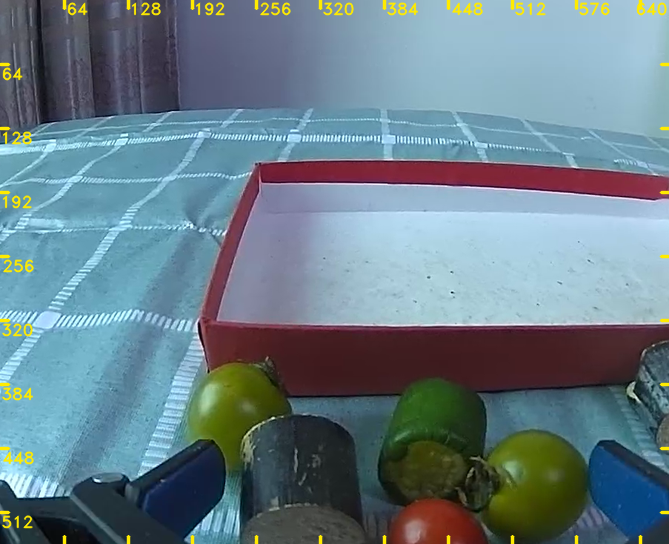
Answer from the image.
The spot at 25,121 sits 84.7 centimeters from the camera.
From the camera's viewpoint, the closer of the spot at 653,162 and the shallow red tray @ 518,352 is the shallow red tray @ 518,352.
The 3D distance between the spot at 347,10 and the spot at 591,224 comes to 96.1 centimeters.
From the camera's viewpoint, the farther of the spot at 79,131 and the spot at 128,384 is the spot at 79,131.
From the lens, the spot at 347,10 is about 112.5 centimeters away.
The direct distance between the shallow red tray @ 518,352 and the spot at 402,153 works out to 32.6 centimeters.
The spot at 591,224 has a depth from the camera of 35.0 centimeters.
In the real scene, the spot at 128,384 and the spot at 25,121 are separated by 85.1 centimeters, point to point.
